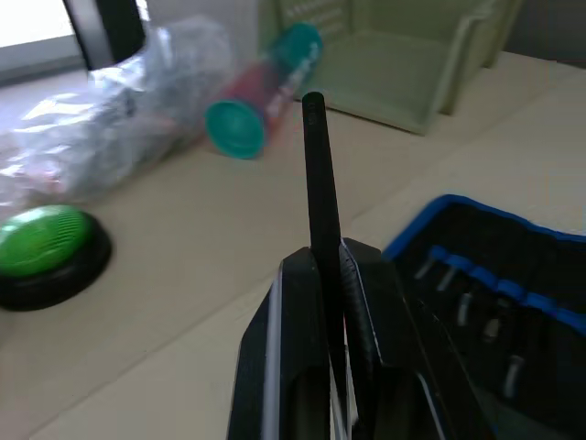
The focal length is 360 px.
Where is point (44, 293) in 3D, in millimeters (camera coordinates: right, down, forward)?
(-153, 46, 219)

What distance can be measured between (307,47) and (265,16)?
2.17 inches

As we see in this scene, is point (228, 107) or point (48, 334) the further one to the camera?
point (228, 107)

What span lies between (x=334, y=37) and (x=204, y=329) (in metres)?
0.447

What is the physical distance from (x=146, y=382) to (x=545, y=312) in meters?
0.222

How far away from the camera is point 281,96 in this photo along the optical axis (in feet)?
1.178

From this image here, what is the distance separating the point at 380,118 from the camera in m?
0.375

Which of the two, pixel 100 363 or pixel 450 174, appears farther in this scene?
pixel 450 174

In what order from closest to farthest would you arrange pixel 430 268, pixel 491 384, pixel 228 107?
pixel 491 384
pixel 430 268
pixel 228 107

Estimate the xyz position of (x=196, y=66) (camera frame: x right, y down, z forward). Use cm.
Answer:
(-8.5, -13.4, 31.4)

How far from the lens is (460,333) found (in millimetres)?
195

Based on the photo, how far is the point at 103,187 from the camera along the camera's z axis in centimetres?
26.1

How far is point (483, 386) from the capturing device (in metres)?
0.175

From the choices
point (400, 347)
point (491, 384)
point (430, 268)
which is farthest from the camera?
point (430, 268)

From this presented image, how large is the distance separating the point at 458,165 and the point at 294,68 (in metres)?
0.195

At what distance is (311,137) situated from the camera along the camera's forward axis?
11.2cm

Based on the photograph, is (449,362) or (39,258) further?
(39,258)

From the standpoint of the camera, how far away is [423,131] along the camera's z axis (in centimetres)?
35.5

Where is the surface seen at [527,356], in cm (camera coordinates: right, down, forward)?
(12.2, 7.1, 18.3)

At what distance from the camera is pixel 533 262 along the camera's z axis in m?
0.228

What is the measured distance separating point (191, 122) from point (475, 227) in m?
0.240

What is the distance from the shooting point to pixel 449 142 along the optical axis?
1.180ft

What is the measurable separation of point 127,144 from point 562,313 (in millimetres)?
305
